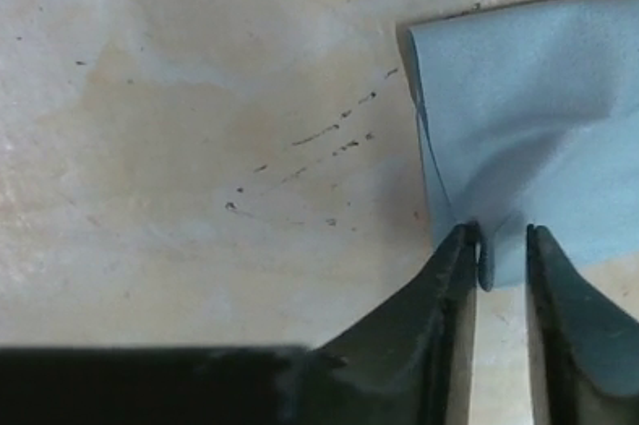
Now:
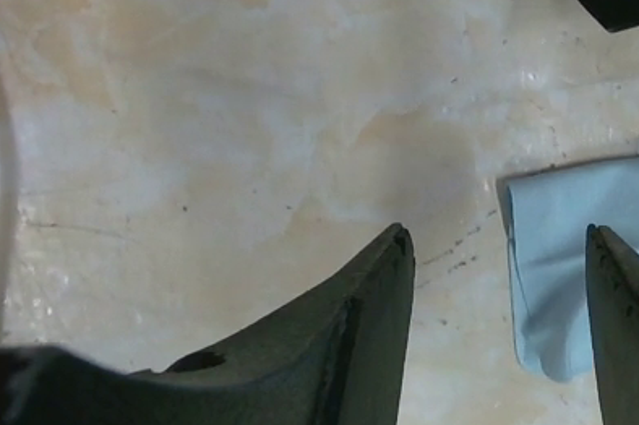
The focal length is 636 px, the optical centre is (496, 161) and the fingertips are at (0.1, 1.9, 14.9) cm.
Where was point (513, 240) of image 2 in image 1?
[423, 110]
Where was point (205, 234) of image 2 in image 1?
out of view
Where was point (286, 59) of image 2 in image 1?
out of view
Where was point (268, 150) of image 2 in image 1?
out of view
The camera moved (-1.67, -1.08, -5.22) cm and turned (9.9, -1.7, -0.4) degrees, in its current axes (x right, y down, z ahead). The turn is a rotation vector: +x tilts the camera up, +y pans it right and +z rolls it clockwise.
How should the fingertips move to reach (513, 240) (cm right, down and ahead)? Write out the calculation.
Match in image 1: (423, 110)
Lens distortion: small
With the camera's turn undone = (423, 110) rotated by (-9.9, 1.7, 0.4) degrees = (442, 220)
Disparity in x = 442 - 513 = -71 px
Pixels from centre = 442 - 496 = -54 px
Depth = (focal length * move right - pixels from centre * move ahead) / disparity = (636 * (-1.67) - (-54) * (-5.22)) / (-71) = (-1062.12 - 281.88) / (-71) = -1344 / (-71) = 18.9 cm
Right of the camera = (x - centre x) * depth / focal length = (513 - 496) * 18.9 / 636 = 0.5 cm
Down from the camera = (y - centre y) * depth / focal length = (240 - 161) * 18.9 / 636 = 2.3 cm
Offset = (right, down, depth) - fingertips = (0.5, 2.3, 18.9) - (0.1, 1.9, 14.9) = (0.4, 0.4, 4.0) cm
Between the fingers? no
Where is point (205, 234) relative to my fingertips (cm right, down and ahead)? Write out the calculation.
Match in image 1: out of view, so can't triangulate
Depth by eye ≈ 16.6 cm
Right of the camera = (x - centre x) * depth / focal length = (205 - 496) * 16.6 / 636 = -7.6 cm
Down from the camera = (y - centre y) * depth / focal length = (234 - 161) * 16.6 / 636 = 1.9 cm
Offset = (right, down, depth) - fingertips = (-7.6, 1.9, 16.6) - (0.1, 1.9, 14.9) = (-7.7, 0.0, 1.7) cm
Between the fingers? no
